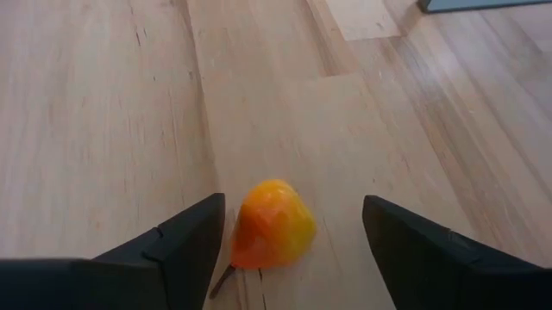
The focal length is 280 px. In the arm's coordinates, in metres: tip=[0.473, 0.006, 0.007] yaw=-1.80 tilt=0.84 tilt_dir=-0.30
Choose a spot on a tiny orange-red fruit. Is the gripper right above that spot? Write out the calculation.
Tiny orange-red fruit: at (269, 224)
Where the gripper would land: (300, 204)
Error right in the image: about -0.012 m
Error up in the image: about -0.009 m
Image right, in the arm's axes = (cos(yaw), sin(yaw)) = (cos(-1.80), sin(-1.80)) = (-0.227, -0.974)
Image up, in the arm's axes = (-sin(yaw), cos(yaw)) = (0.974, -0.227)
Move = error right * image right + error up * image up = -0.012 * (-0.227, -0.974) + (-0.009) * (0.974, -0.227) = (-0.006, 0.014) m
Target = tip + move = (0.473, 0.006) + (-0.006, 0.014) = (0.467, 0.020) m
Length of the move = sqrt((-0.006)^2 + 0.014^2) = 0.015 m
Lined up (within 0.02 m)? 0.015 < 0.02, so yes
